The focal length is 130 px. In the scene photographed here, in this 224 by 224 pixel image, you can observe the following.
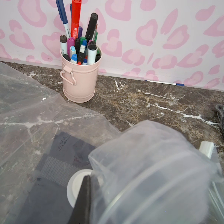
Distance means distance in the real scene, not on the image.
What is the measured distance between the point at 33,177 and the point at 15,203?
4.3 centimetres

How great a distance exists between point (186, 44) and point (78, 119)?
376mm

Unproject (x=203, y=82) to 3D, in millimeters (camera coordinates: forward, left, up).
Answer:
(532, -333, 102)

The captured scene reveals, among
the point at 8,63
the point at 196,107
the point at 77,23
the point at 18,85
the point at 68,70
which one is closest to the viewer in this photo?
the point at 77,23

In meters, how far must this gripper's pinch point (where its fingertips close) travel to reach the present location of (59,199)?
0.17

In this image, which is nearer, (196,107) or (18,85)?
(18,85)

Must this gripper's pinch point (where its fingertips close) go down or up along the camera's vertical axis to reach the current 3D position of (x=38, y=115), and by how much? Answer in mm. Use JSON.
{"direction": "up", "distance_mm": 43}

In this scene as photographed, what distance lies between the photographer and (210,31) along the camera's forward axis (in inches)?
15.31

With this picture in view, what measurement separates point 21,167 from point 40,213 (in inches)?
3.35

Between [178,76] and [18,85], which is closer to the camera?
[18,85]

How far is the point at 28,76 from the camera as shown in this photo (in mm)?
336

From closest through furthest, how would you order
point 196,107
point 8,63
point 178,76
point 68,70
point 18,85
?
point 68,70
point 18,85
point 8,63
point 196,107
point 178,76

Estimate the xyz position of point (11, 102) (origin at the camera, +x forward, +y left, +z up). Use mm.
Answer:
(279, 254, 23)

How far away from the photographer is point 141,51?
1.344ft

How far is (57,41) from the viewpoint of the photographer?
353mm

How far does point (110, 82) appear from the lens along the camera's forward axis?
40.9 centimetres

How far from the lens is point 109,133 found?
0.31 meters

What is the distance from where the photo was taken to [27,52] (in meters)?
0.37

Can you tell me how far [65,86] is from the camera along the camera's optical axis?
30.4 centimetres

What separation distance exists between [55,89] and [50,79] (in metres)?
0.04

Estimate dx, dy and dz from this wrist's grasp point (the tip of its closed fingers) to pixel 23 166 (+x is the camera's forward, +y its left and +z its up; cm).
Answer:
(12.5, 15.6, -5.0)

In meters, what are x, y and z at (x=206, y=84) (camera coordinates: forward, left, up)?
(0.537, -0.346, 0.098)

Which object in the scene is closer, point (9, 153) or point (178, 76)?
point (9, 153)

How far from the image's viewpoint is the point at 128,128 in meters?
0.33

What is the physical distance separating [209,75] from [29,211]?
63.2cm

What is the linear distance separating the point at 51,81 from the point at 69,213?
0.30m

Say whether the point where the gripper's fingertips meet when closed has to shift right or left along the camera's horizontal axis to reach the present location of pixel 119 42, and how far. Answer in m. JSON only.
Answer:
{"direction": "right", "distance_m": 0.036}
